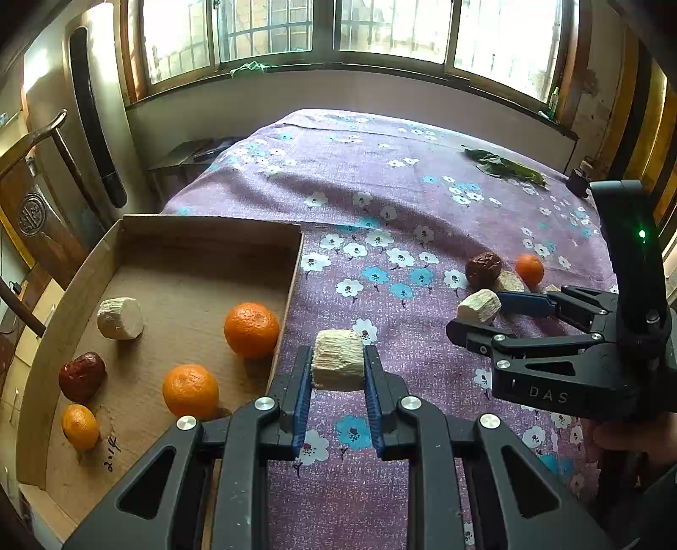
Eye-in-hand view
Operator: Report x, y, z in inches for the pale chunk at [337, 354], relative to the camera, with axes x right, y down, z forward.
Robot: (0.0, 1.1, 4.1)
